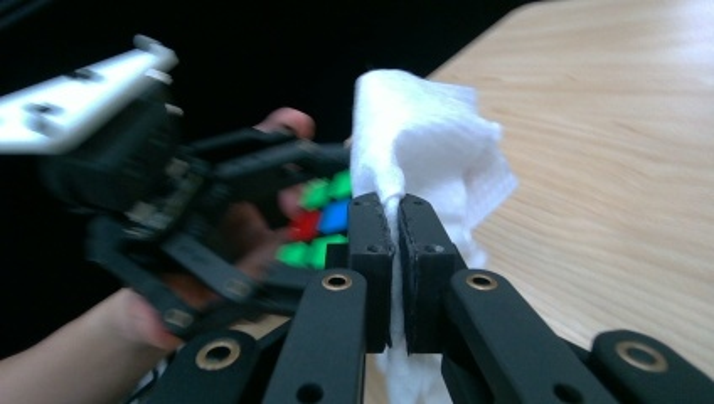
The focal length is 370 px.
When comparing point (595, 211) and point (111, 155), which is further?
point (595, 211)

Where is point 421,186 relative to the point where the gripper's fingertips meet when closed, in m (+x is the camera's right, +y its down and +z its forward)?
(0.017, -0.013, 0.029)

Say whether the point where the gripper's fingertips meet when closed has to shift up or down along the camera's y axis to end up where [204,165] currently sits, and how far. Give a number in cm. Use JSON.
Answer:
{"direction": "up", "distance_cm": 2.4}

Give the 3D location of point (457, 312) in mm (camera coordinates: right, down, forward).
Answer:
(18, 19, 64)

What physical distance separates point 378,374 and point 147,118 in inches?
7.09

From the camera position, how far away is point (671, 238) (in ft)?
0.633

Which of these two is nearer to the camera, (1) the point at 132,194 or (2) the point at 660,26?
(1) the point at 132,194

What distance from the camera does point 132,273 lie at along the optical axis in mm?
142

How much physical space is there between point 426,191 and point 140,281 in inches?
4.57

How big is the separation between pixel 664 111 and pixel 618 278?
15.0cm

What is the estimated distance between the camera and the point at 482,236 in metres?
0.256

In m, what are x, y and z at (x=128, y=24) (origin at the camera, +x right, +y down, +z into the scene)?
(-0.468, -0.366, 0.748)

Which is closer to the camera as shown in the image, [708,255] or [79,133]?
[79,133]

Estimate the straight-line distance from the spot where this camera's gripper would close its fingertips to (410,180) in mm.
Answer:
32

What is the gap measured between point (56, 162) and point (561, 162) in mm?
296

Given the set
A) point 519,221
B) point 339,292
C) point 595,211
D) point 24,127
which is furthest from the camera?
point 519,221

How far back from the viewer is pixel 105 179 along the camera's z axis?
0.425 ft

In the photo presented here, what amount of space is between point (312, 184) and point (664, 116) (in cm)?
25.4

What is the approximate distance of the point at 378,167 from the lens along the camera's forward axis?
0.115 meters

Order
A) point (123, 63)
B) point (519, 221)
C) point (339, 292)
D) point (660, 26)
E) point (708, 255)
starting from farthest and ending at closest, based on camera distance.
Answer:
point (660, 26) > point (519, 221) > point (708, 255) > point (123, 63) > point (339, 292)

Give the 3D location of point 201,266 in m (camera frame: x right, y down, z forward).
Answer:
(-0.058, 0.025, 0.138)

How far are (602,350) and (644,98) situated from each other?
31.0cm

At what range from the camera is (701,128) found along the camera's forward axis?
0.768ft

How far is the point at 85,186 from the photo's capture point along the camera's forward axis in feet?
0.443

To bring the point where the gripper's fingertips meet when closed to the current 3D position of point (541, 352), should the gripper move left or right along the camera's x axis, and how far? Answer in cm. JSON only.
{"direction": "right", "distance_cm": 1.7}

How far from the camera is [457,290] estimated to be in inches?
2.58

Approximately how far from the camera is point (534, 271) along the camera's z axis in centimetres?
21.7
